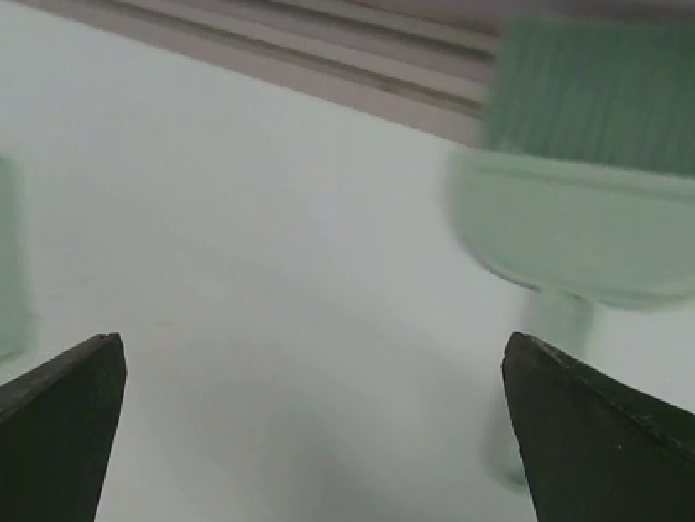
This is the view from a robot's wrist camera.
Is the green brush at pixel 630,190 less than 10cm from the camera? Answer yes or no.
no
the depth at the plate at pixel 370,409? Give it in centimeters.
not visible
